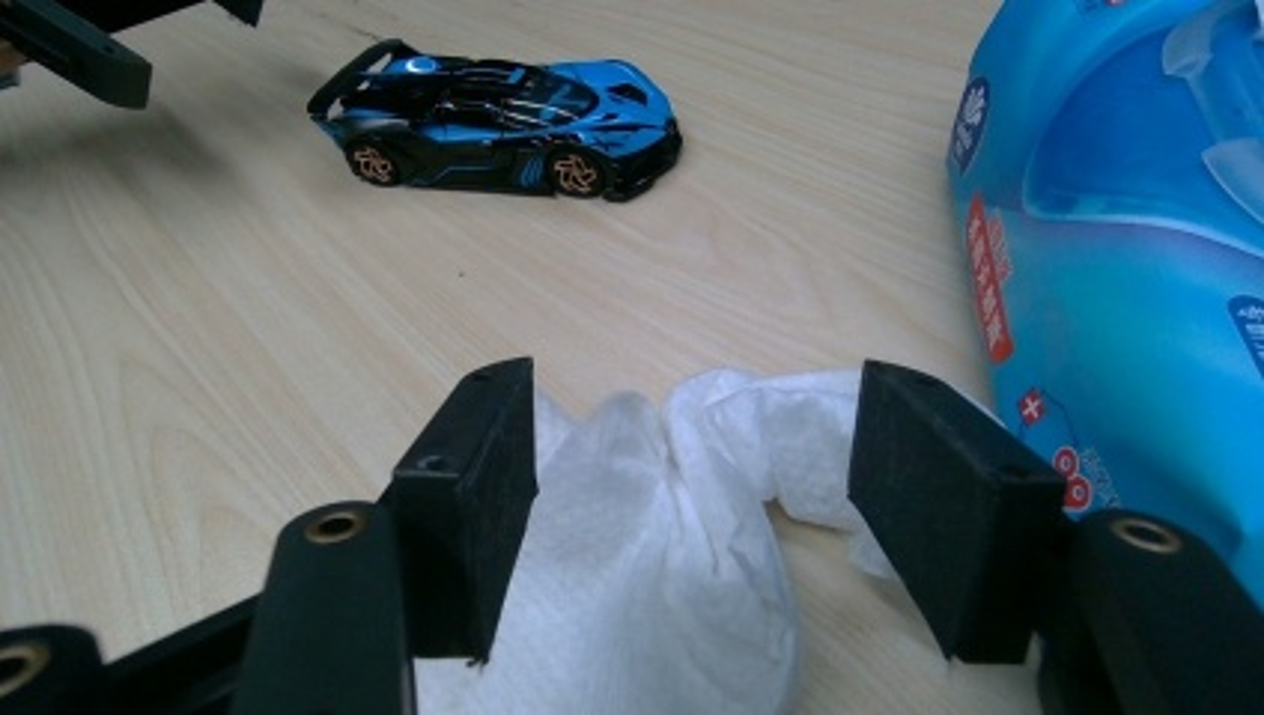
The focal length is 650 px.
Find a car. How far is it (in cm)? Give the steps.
Pixel: (499, 126)
Endpoints: (308, 107), (677, 132)
Apparent span = √((677 − 308)² + (132 − 107)²) = 370 px
True span ≈ 15.3 cm
Distance from the camera = focal length × true span / apparent span = 650 × 15.3 / 370 = 26.9 cm
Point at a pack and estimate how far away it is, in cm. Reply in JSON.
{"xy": [1119, 254], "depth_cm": 12.4}
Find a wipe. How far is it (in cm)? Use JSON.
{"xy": [657, 567], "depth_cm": 15.3}
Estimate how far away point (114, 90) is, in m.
0.235
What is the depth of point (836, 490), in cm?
15.0
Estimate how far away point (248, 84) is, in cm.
36.7
